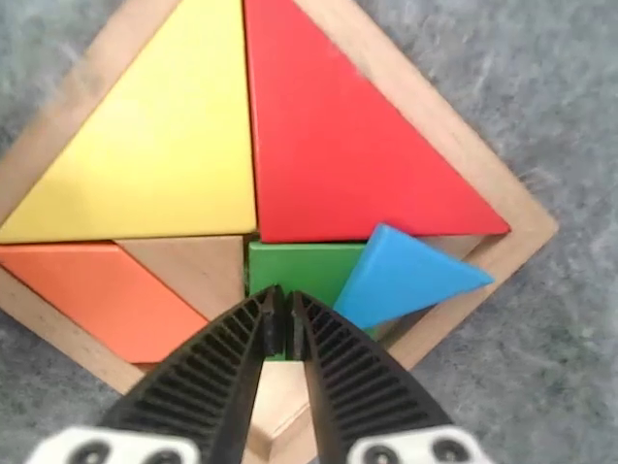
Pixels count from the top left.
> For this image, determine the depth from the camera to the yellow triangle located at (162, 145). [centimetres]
around 11.7 cm
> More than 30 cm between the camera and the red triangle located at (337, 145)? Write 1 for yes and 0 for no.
0
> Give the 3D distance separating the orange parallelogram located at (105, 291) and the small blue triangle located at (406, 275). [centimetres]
around 8.6 cm
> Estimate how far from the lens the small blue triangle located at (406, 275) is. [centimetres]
around 12.0 cm
